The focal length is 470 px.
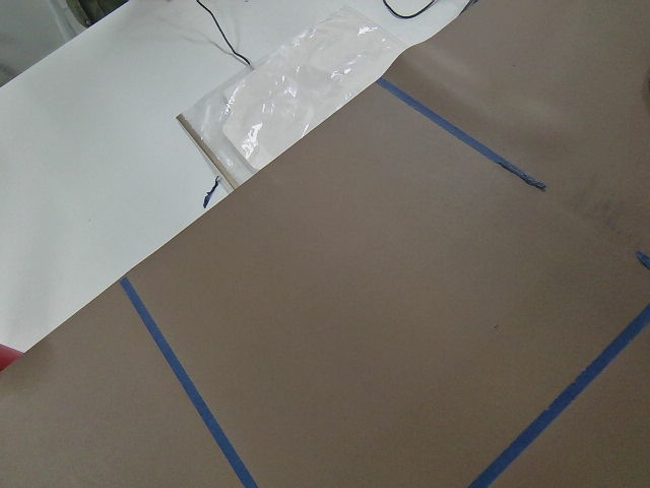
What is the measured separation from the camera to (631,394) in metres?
0.39

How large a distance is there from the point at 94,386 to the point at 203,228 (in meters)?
0.21

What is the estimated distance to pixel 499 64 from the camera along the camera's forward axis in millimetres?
584

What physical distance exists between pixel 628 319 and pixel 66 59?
1063 mm

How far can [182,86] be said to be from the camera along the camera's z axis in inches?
33.43

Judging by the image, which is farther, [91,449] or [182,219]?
[182,219]

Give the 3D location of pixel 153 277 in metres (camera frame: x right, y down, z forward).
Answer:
(-0.197, 0.035, 0.544)

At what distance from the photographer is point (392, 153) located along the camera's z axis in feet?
1.82

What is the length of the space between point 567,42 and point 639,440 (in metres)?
0.46

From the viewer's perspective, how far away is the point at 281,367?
463mm

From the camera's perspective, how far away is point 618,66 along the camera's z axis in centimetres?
54.6

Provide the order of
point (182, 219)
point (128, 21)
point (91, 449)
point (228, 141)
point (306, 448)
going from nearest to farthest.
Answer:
point (306, 448), point (91, 449), point (182, 219), point (228, 141), point (128, 21)

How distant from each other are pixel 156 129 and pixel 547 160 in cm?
61.8

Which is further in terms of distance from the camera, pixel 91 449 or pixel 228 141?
pixel 228 141

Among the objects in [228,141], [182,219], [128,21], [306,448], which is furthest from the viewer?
[128,21]

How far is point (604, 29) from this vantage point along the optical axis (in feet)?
1.89

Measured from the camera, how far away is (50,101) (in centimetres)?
90.7

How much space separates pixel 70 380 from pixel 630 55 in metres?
0.73

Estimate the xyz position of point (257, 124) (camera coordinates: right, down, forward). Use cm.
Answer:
(-11.0, -19.8, 76.4)

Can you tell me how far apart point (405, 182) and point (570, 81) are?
0.752 ft

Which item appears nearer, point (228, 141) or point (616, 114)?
point (616, 114)

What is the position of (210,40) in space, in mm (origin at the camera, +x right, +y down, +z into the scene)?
(-218, -392, 896)

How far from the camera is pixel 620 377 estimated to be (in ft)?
1.30
